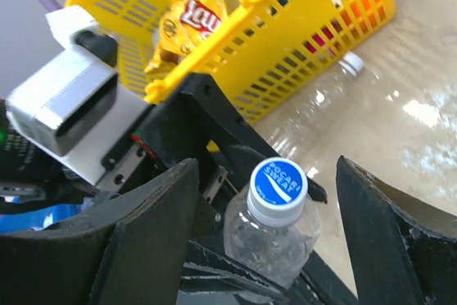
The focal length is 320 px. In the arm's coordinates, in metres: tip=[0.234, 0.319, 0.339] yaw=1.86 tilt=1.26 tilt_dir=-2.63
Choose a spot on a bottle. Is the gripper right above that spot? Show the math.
Bottle: at (272, 221)
Spot straight below the gripper: (288, 170)
Offset right in the image: about -0.014 m
Offset up in the image: about -0.025 m
Image right, in the arm's axes = (cos(yaw), sin(yaw)) = (cos(1.86), sin(1.86)) = (-0.285, 0.958)
Image up, in the arm's axes = (-sin(yaw), cos(yaw)) = (-0.958, -0.285)
Move = offset right * image right + offset up * image up = -0.014 * (-0.285, 0.958) + (-0.025) * (-0.958, -0.285) = (0.028, -0.006) m
New position = tip + move = (0.234, 0.319) + (0.028, -0.006) = (0.262, 0.313) m
Length of the move = sqrt(0.028^2 + (-0.006)^2) = 0.029 m
Lined up (within 0.02 m)? 0.029 >= 0.02, so no
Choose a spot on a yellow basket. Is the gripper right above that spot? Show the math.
Yellow basket: at (288, 31)
Spot straight below the gripper: (288, 170)
Offset right in the image: about -0.080 m
Offset up in the image: about 0.195 m
Image right, in the arm's axes = (cos(yaw), sin(yaw)) = (cos(1.86), sin(1.86)) = (-0.285, 0.958)
Image up, in the arm's axes = (-sin(yaw), cos(yaw)) = (-0.958, -0.285)
Move = offset right * image right + offset up * image up = -0.080 * (-0.285, 0.958) + 0.195 * (-0.958, -0.285) = (-0.164, -0.132) m
New position = tip + move = (0.234, 0.319) + (-0.164, -0.132) = (0.070, 0.187) m
Length of the move = sqrt((-0.164)^2 + (-0.132)^2) = 0.211 m
Lined up (within 0.02 m)? 0.211 >= 0.02, so no
